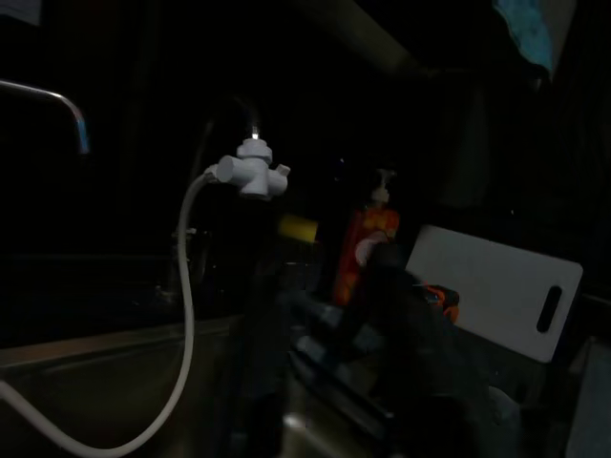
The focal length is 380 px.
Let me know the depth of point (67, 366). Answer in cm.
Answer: Around 41.9 cm
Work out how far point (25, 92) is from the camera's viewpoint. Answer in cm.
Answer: Around 29.2 cm
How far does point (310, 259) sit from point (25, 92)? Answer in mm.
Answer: Around 530 mm
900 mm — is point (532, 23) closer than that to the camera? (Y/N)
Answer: Y
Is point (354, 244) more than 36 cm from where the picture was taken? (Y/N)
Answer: Y
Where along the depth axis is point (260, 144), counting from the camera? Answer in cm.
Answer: Around 43.2 cm
